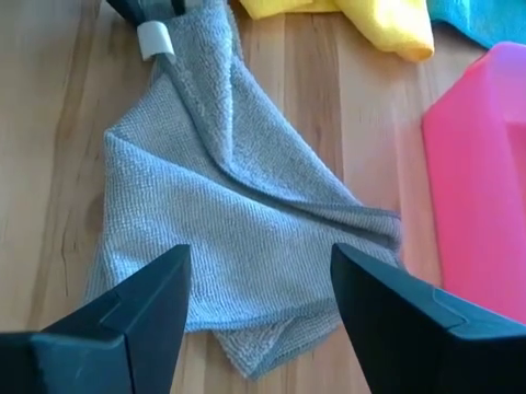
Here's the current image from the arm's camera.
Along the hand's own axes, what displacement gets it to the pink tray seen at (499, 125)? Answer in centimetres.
Right: 14.8 centimetres; up: 2.3 centimetres; forward: 11.3 centimetres
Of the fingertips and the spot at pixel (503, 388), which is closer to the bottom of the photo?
The spot at pixel (503, 388)
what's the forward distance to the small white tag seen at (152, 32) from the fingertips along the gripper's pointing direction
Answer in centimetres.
About 14.4 centimetres
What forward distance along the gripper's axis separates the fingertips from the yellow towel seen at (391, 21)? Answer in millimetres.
About 202 millimetres
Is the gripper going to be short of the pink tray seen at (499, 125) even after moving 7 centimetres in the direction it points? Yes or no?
Yes
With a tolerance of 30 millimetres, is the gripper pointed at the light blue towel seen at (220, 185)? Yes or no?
Yes
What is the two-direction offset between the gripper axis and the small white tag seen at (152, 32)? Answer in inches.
Left: 2.3 inches; up: 2.9 inches
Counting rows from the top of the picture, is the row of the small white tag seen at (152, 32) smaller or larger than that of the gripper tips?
Smaller
